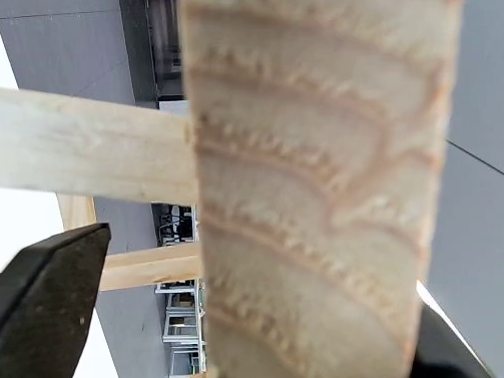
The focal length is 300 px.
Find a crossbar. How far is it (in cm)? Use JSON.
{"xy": [31, 137], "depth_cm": 6.6}
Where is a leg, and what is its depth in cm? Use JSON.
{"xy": [322, 223], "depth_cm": 4.0}
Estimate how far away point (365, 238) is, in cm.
4.0
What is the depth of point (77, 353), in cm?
7.6
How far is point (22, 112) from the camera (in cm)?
6.4
